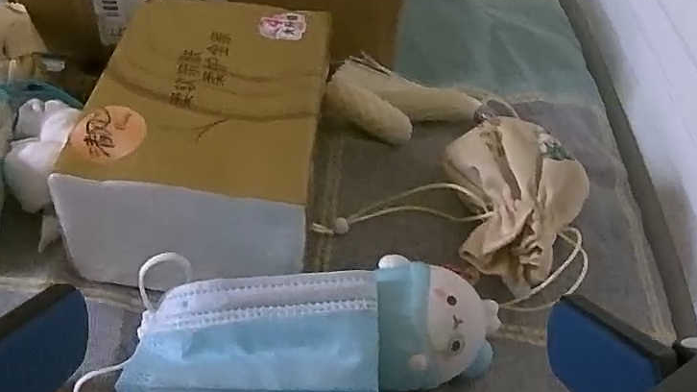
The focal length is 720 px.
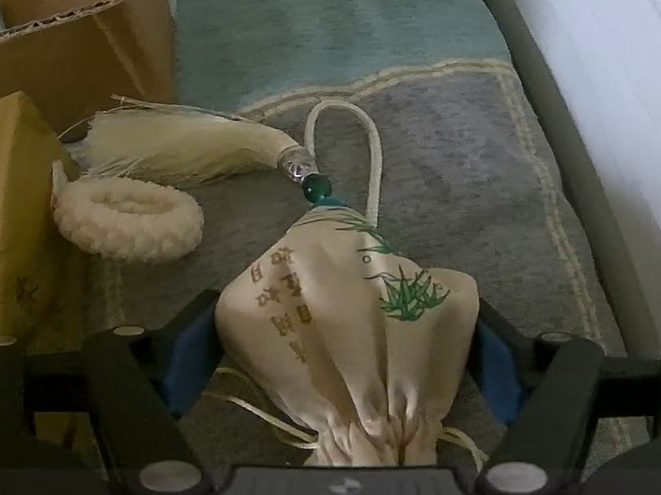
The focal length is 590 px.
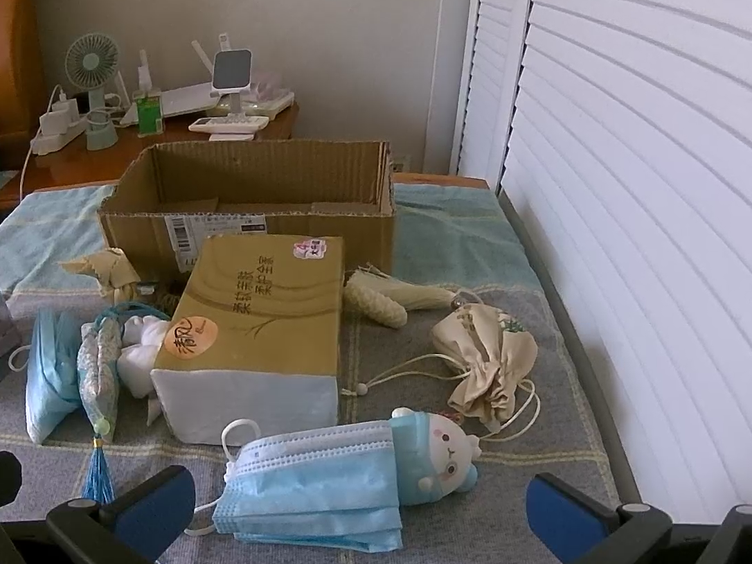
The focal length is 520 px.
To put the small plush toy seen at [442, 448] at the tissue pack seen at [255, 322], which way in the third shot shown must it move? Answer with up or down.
Up.
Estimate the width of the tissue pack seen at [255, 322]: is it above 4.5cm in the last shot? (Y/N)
Y.
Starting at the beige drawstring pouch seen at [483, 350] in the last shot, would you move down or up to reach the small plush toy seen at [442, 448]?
Down.
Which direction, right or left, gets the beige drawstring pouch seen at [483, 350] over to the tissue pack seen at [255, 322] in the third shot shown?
Left.
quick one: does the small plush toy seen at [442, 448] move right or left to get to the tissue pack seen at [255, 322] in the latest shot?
Left.
